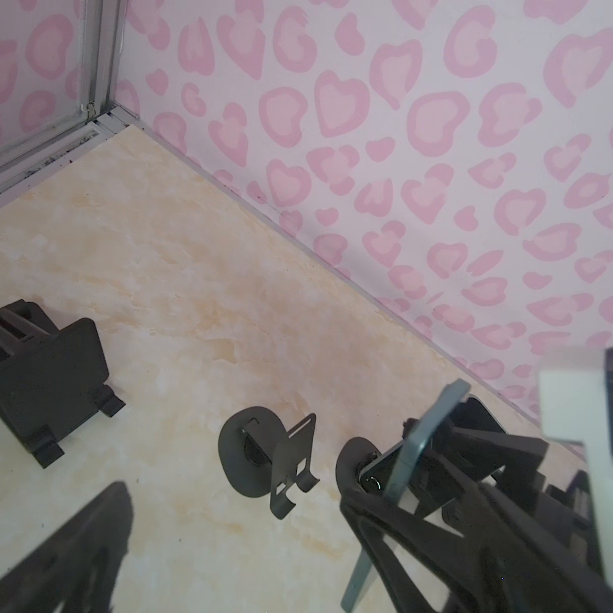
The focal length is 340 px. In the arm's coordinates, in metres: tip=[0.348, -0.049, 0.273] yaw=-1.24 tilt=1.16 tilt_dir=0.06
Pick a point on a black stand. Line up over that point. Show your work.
Black stand: at (256, 465)
Spot straight below the gripper: (124, 548)
Offset right in the picture: about 0.109 m
Offset up in the picture: about 0.068 m
Picture right, in the arm's axes = (cos(yaw), sin(yaw)) = (cos(-1.24), sin(-1.24)) = (0.325, -0.946)
Picture up, in the arm's axes = (-sin(yaw), cos(yaw)) = (0.946, 0.325)
Move = offset right * picture right + offset up * picture up = 0.109 * (0.325, -0.946) + 0.068 * (0.946, 0.325) = (0.100, -0.081) m
New position = tip + move = (0.348, -0.049) + (0.100, -0.081) = (0.448, -0.130) m
Length of the move = sqrt(0.100^2 + (-0.081)^2) = 0.129 m
Lined up already (within 0.02 m)? 0.129 >= 0.02, so no
